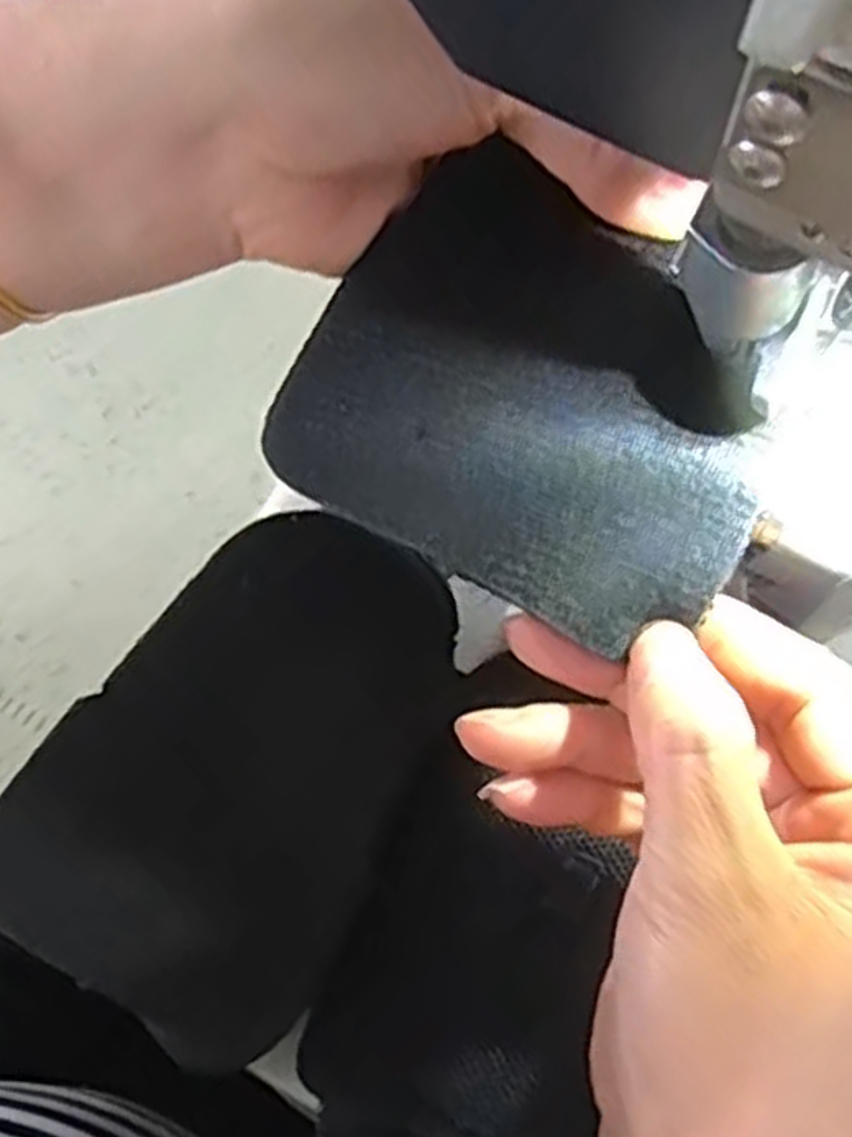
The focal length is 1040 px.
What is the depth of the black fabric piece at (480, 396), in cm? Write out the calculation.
Opposite edges: (336, 288), (752, 530)
Real size ≈ 10.1 cm
Apparent size = √((752 - 336)² + (530 - 288)²) = 481 px
Depth = focal length × real size / apparent size = 1040 × 10.1 / 481 = 21.8 cm
